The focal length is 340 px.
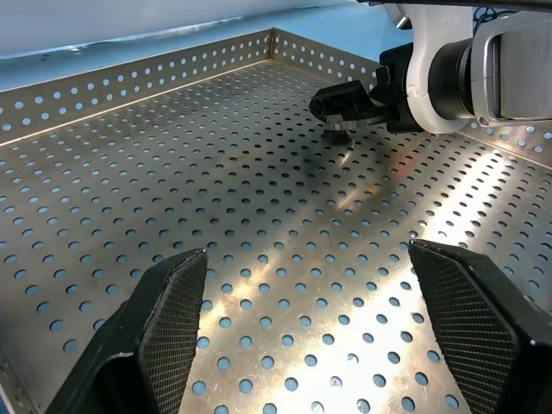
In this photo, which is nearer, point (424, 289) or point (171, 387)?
point (171, 387)

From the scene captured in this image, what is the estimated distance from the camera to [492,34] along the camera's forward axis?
0.187m

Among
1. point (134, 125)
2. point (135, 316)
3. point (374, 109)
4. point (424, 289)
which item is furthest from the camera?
point (134, 125)

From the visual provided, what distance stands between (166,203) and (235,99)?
0.586 feet

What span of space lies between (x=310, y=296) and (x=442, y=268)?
0.118 m

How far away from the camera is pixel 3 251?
0.660 feet

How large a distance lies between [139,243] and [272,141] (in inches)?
6.15

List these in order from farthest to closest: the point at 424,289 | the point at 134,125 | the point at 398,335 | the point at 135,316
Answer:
the point at 134,125
the point at 398,335
the point at 424,289
the point at 135,316

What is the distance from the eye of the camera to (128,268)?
201mm

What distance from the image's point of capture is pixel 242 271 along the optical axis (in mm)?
207

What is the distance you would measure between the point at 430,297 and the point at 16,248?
22.9 cm

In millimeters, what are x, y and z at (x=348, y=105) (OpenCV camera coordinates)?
(61, -90, 293)

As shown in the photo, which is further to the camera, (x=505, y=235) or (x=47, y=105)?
(x=47, y=105)

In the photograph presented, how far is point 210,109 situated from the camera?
0.353m

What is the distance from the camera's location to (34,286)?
18.7 cm

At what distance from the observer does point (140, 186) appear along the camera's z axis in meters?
0.256

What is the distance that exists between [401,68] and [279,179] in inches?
4.78

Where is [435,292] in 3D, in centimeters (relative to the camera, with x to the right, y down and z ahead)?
(4.2, 2.2, 9.0)

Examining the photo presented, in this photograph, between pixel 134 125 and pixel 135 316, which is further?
pixel 134 125

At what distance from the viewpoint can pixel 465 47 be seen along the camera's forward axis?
20.9 centimetres

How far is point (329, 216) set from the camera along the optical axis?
0.248 meters

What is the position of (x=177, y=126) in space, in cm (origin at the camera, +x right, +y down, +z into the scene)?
(-9.7, -8.1, 32.7)

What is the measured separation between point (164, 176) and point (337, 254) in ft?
0.483
